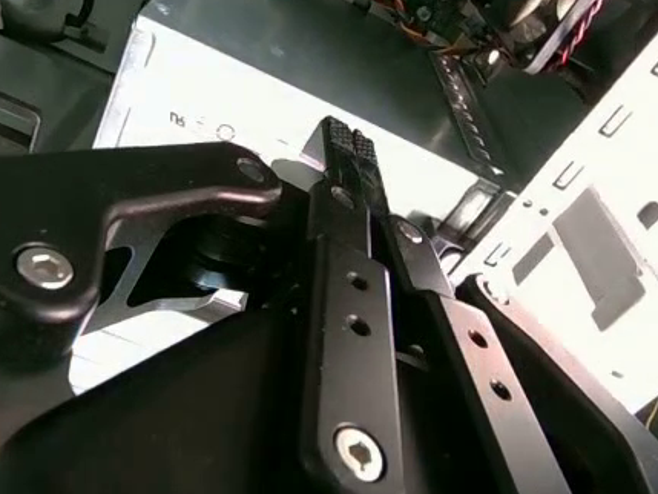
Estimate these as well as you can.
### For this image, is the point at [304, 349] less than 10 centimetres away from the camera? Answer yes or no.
Yes

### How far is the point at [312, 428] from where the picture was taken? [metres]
Approximately 0.066 metres

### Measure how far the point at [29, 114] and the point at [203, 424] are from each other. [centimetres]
Approximately 17.8 centimetres

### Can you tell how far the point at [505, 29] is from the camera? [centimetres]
Approximately 24.0 centimetres

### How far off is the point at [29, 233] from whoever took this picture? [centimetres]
Approximately 7.6 centimetres

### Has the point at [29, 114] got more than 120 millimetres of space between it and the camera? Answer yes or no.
Yes

